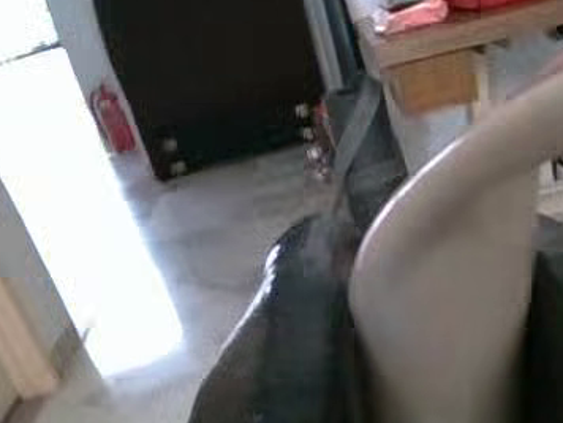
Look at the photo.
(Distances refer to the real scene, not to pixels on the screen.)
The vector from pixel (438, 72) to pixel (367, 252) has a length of 98cm.
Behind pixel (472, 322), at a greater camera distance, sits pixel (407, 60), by 92cm.
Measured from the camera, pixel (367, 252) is 6cm away.
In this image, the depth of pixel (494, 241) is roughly 6cm.
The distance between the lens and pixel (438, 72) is 99cm.
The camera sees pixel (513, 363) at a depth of 7cm.
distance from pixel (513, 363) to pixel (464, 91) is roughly 98cm
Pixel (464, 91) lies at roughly 99cm from the camera.
